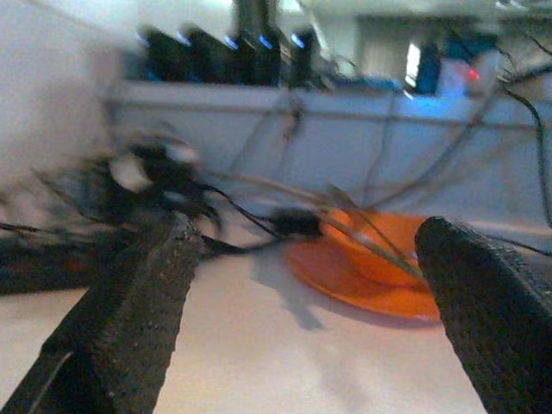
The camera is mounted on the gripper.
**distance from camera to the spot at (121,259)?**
7cm

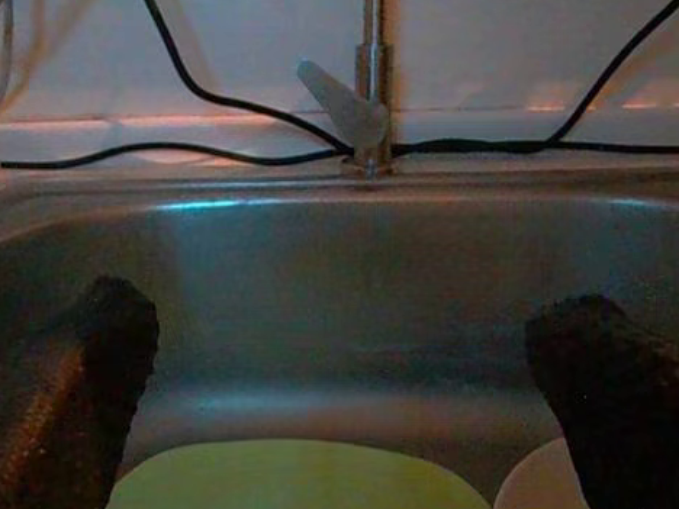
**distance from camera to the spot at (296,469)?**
36cm

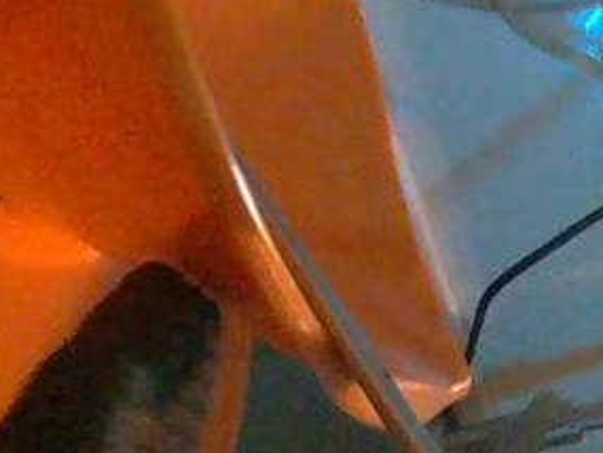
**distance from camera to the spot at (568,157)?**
47cm

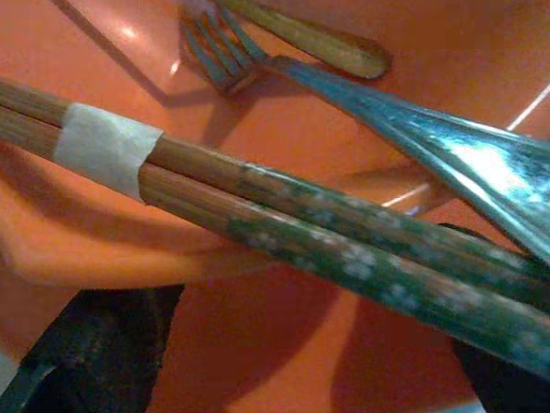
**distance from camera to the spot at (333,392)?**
9cm

